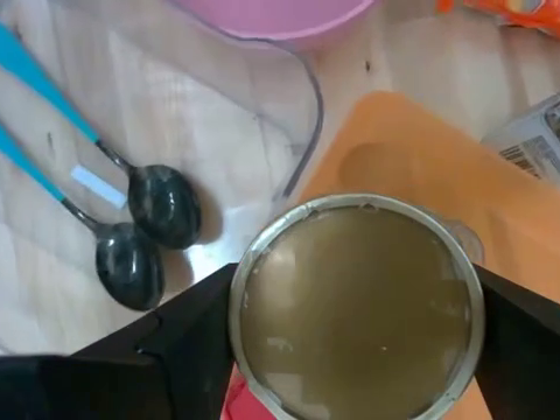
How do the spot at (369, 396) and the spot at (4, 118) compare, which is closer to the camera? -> spot at (369, 396)
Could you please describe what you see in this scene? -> A gripper with black fingers is holding a round object with a brownish end and a pale metallic rim above a light wooden surface. Two dark spoons with turquoise handles lie on the left, and a flat orange item sits beneath the held object. Part of a pink container, some orange packaging and a pale box with a barcode are visible near the edges.
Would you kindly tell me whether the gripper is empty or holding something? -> Holding something
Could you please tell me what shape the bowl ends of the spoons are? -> The bowl ends of the spoons are oval.
